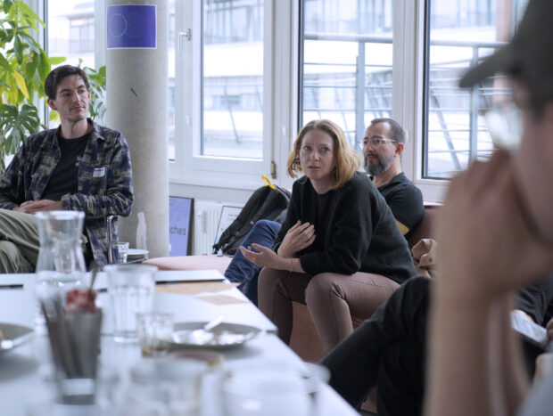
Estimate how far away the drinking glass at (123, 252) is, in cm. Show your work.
Edges: (123, 242), (123, 263)
Actual size ≈ 12.8 cm
Size in pixels = 263 − 242 = 21 px
Focal length ≈ 740 px
Distance from the camera = focal length × actual size / size in pixels = 740 × 12.8 / 21 = 451.0 cm
